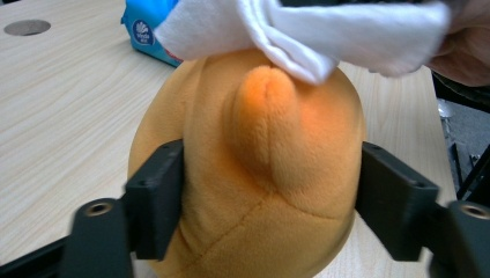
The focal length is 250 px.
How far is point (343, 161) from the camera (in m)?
0.078
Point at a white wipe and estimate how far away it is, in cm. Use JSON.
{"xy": [347, 35], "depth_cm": 8.5}
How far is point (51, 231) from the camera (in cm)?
15.8
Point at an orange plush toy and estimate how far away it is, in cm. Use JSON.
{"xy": [272, 144], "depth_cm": 6.9}
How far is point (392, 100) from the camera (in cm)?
30.3
